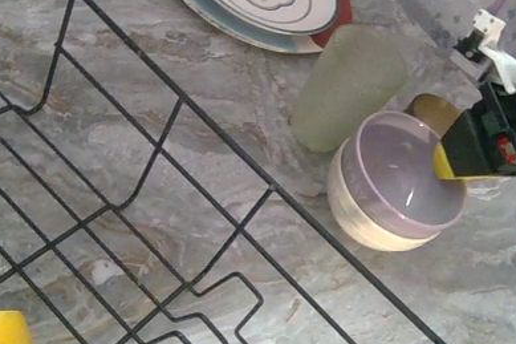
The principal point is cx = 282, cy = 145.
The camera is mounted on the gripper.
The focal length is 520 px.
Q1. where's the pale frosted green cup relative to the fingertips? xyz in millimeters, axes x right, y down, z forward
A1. 58, -88, 368

